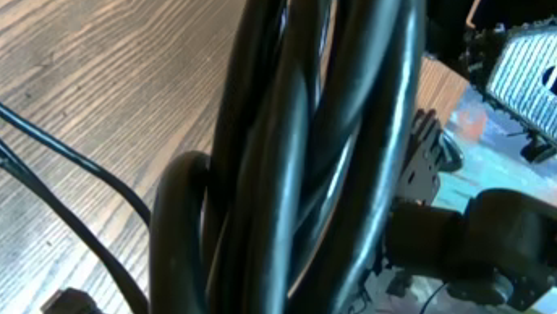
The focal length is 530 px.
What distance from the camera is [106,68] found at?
12.15 inches

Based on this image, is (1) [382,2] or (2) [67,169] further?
(2) [67,169]

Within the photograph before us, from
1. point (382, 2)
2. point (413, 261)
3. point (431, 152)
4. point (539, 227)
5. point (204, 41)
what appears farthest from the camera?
point (431, 152)

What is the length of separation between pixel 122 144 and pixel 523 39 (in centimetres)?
25.1

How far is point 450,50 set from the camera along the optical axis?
250 millimetres

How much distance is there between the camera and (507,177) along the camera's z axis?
119.7 cm

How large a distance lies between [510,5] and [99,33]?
0.220 meters

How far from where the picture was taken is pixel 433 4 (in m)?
0.237

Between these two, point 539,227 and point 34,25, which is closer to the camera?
point 34,25

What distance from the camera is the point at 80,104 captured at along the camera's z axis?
0.980 feet

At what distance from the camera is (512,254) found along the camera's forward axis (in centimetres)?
41.1

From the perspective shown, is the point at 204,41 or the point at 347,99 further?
the point at 204,41

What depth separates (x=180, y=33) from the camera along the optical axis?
13.67 inches

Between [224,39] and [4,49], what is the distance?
0.517ft

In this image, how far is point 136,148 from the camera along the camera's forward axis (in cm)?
33.2

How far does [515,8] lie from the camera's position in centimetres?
23.6

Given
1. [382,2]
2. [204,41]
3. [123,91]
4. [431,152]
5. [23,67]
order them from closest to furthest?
[382,2] < [23,67] < [123,91] < [204,41] < [431,152]

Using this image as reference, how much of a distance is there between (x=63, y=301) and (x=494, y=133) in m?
1.028

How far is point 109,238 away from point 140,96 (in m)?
0.091

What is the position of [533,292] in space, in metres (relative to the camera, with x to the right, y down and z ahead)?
(0.186, 0.098, 0.408)

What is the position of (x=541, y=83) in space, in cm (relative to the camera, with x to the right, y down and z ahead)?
(6.6, -1.9, 13.5)

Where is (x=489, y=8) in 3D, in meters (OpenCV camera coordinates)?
(0.096, -0.068, 0.244)

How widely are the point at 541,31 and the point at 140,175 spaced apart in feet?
0.853
